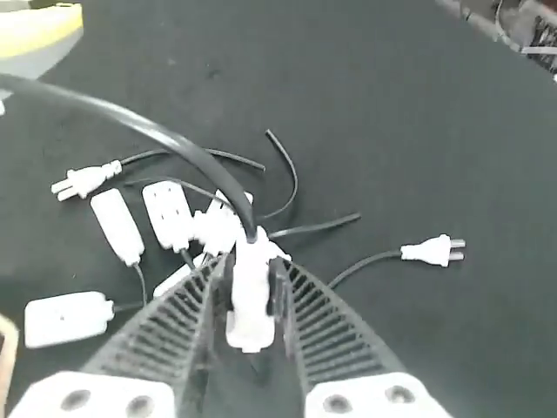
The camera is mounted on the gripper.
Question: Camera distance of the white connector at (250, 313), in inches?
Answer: 5.1 in, roughly.

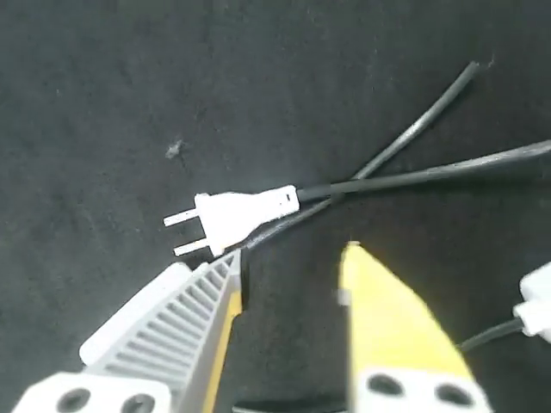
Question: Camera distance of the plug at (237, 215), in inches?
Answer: 6.0 in, roughly.

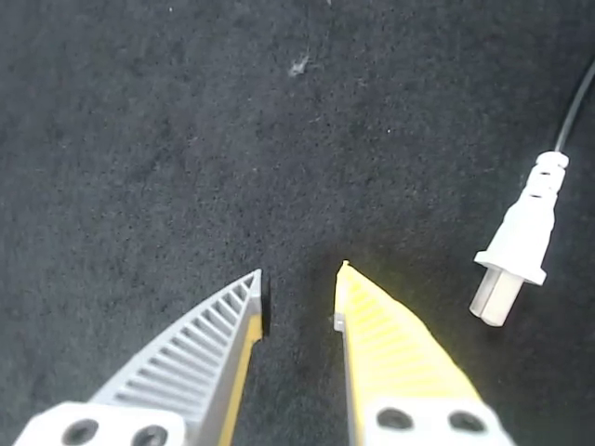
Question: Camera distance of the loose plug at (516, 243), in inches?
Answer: 4.7 in, roughly.

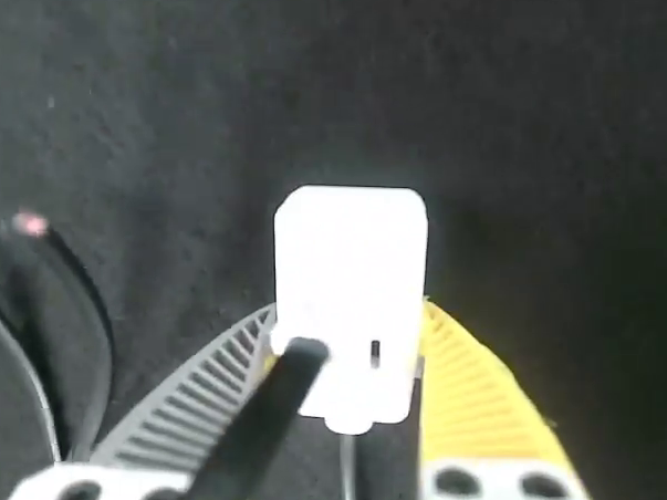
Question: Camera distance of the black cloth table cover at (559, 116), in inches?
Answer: 4.3 in, roughly.

